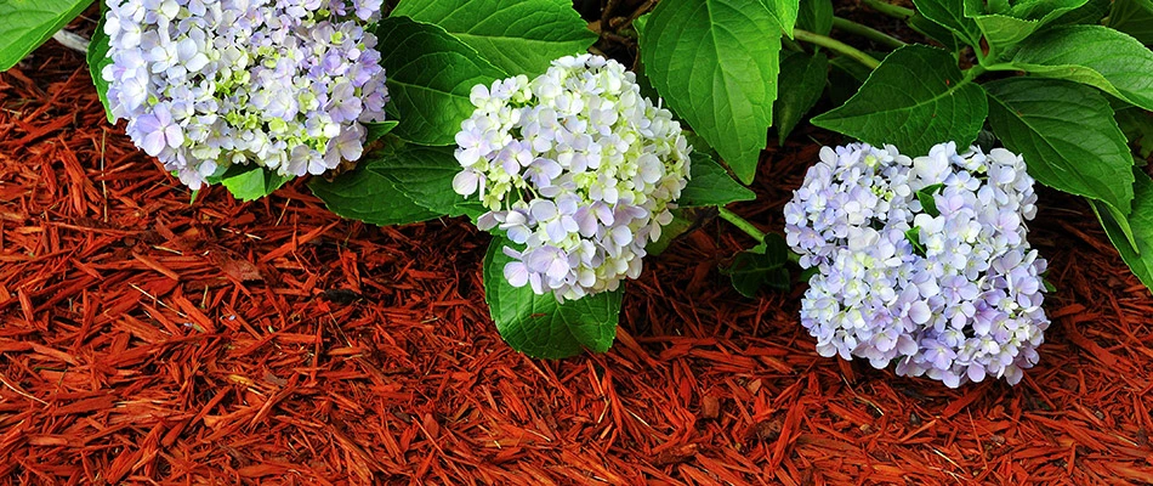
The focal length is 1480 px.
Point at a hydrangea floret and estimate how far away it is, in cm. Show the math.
Position in the image: (921, 261)
Endpoints: (802, 186), (1043, 337)
Size in pixels = sqrt((1043 - 802)^2 + (337 - 186)^2) = 284 px
Real size ≈ 16.1 cm
Distance from the camera = focal length * real size / size in pixels = 1480 * 16.1 / 284 = 83.9 cm
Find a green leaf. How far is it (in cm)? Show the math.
Position in the image: (912, 103)
Endpoints: (811, 120), (983, 94)
Size in pixels = sqrt((983 - 811)^2 + (120 - 94)^2) = 174 px
Real size ≈ 10.4 cm
Distance from the camera = focal length * real size / size in pixels = 1480 * 10.4 / 174 = 88.5 cm
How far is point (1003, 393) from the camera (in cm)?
90.6
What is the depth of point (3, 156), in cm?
95.6
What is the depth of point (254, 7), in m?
0.772
